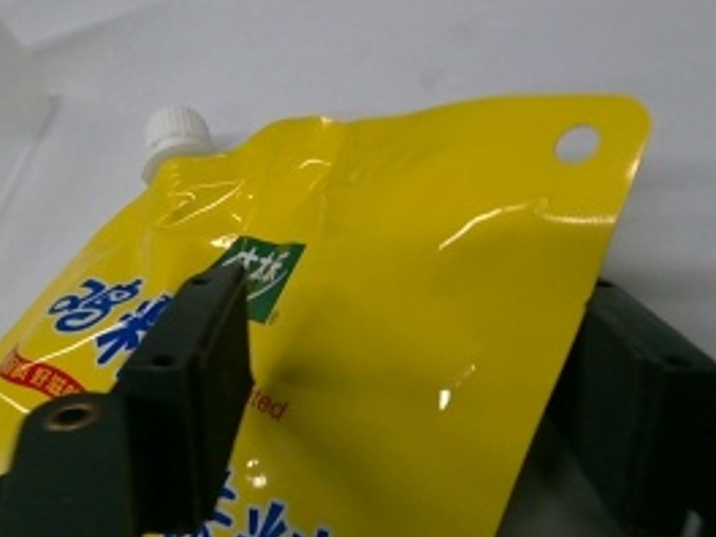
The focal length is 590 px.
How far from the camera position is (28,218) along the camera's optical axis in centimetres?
21.7

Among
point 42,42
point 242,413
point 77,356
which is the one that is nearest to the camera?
point 242,413

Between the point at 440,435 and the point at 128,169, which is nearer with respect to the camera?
the point at 440,435

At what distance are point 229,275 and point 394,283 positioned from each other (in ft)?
0.09

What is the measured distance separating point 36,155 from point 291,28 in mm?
119

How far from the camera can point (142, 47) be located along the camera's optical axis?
0.26 m

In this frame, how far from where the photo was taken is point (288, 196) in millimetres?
136

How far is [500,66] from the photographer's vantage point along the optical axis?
16.3cm

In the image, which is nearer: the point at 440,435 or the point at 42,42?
the point at 440,435

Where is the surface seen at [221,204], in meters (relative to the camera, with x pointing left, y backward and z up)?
(0.034, -0.146, 0.016)

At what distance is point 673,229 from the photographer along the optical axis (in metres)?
0.12

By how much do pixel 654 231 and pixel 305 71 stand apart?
12.3cm

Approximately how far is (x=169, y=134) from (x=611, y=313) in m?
0.14

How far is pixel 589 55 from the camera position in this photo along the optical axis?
15.2 centimetres

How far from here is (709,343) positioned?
0.11 metres

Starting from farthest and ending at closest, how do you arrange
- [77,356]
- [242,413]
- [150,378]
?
[77,356], [242,413], [150,378]

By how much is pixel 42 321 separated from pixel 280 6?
0.488 ft

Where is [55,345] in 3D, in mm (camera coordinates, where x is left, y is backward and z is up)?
(69, -132, -18)

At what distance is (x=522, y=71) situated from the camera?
0.16m

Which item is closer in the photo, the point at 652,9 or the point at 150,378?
the point at 150,378

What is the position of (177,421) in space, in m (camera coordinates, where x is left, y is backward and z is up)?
(0.022, -0.071, -0.019)

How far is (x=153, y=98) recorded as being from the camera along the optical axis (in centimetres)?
22.8

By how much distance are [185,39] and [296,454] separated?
207 mm
